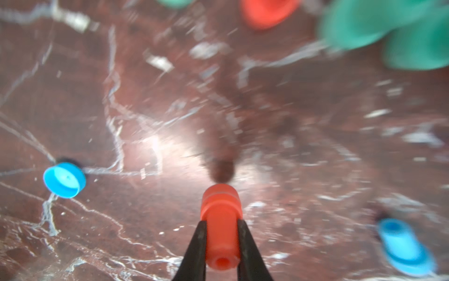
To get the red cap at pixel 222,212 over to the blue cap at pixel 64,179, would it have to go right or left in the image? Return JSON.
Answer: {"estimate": "left"}
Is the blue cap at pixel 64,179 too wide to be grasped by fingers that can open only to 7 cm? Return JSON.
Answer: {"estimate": false}
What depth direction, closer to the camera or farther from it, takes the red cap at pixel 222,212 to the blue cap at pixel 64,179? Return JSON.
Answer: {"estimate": "farther"}
